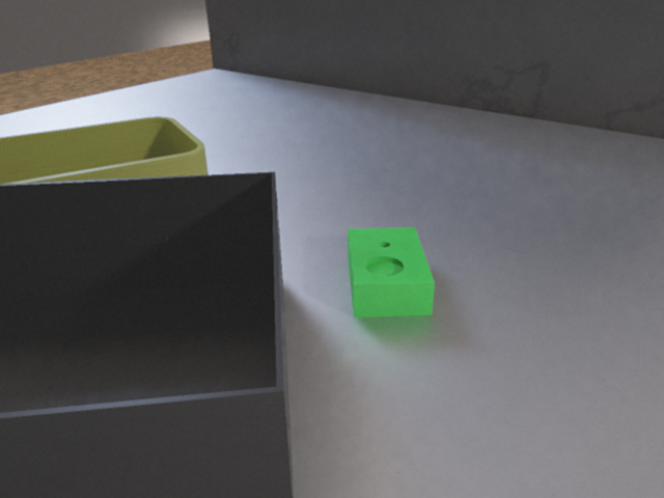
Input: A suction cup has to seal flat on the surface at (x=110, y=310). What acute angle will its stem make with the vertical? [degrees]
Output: 0 degrees
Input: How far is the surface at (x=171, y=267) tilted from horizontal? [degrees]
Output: 90 degrees
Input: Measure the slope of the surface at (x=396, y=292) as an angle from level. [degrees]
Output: 90 degrees
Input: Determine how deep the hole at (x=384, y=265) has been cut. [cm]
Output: 0.4 cm
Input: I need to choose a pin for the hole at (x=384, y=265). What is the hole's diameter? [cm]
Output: 2.6 cm
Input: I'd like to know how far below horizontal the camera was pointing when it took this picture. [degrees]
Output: 29 degrees
